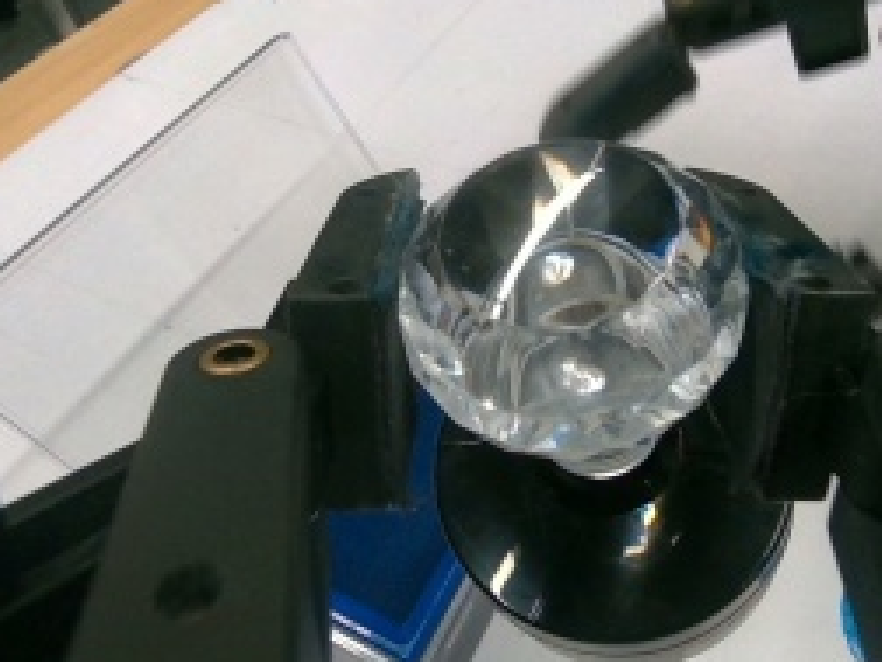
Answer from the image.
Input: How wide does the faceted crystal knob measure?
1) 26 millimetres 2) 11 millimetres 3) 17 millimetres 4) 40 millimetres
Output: 4)
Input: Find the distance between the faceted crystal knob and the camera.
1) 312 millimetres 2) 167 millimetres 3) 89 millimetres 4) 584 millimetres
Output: 3)
